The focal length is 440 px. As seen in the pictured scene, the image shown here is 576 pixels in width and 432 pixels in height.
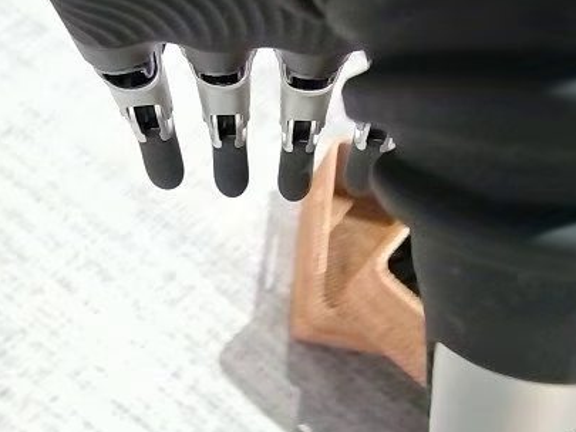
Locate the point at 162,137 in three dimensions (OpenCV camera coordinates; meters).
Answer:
(-0.042, -0.026, 0.151)

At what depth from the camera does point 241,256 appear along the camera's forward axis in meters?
0.638

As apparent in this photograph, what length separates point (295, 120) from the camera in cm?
15.9

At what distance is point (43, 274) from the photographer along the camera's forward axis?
55.0cm

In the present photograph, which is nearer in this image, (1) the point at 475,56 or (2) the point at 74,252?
(1) the point at 475,56

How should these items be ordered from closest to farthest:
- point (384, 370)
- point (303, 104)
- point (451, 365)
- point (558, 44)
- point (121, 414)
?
point (558, 44), point (451, 365), point (303, 104), point (121, 414), point (384, 370)

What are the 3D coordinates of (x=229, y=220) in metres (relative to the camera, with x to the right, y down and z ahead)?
(-0.087, 0.009, 0.662)

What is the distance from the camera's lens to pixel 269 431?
20.76 inches

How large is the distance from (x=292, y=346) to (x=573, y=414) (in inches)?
21.38

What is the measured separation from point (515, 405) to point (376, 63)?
5.7 cm

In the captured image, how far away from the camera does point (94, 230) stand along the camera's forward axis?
59.8 centimetres

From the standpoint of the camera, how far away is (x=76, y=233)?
23.18 inches

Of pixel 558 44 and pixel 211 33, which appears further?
pixel 211 33

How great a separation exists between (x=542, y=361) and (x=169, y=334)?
0.540m

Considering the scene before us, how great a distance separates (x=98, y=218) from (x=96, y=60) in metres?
0.547

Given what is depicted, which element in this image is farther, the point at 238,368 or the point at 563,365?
the point at 238,368

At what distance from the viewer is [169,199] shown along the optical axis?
653mm

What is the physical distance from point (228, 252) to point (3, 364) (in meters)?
0.314

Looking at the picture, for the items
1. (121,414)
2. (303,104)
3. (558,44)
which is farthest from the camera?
(121,414)

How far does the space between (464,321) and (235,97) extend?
0.110 m

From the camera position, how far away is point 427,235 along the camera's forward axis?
0.070 meters

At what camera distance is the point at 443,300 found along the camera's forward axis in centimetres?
7.3

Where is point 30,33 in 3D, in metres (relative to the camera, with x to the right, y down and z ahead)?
(-0.407, -0.284, 0.729)
